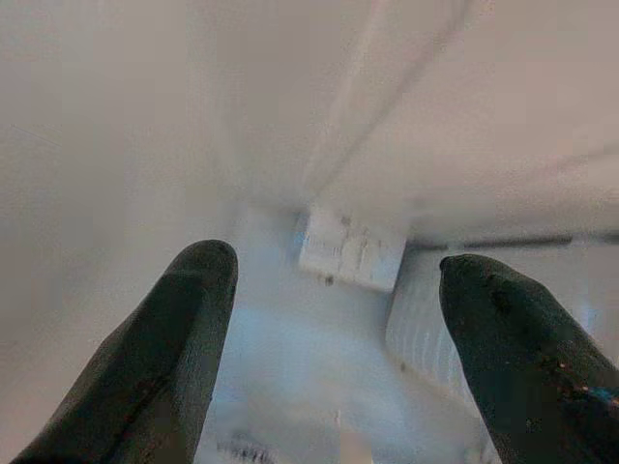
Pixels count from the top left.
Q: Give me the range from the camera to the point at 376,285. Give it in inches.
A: Maybe 12.9 in.
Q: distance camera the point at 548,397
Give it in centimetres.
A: Looks like 6.1 cm.
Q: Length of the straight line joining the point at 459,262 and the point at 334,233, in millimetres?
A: Estimated: 235 mm.
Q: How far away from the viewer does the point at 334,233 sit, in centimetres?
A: Somewhere near 32.6 cm.
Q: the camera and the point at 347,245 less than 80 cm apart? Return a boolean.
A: true
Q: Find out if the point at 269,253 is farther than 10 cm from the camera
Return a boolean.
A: true
